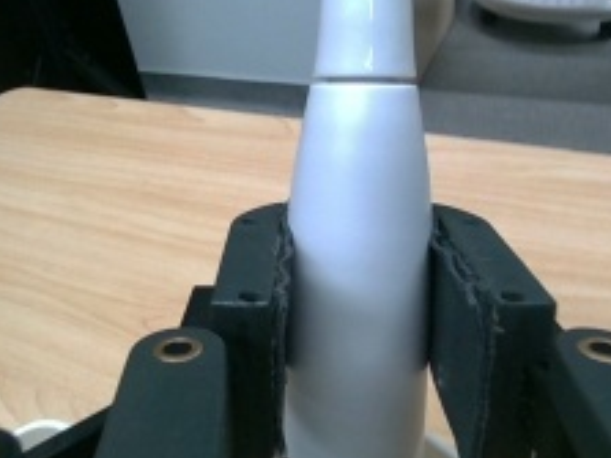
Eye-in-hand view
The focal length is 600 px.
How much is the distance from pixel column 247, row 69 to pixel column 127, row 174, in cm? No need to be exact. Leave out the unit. 118
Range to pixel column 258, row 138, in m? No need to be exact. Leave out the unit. 0.40
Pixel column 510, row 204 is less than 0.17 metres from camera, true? No.
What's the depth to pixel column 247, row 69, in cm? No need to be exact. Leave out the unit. 151
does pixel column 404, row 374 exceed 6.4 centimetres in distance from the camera Yes.
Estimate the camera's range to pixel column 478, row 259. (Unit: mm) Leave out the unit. 85
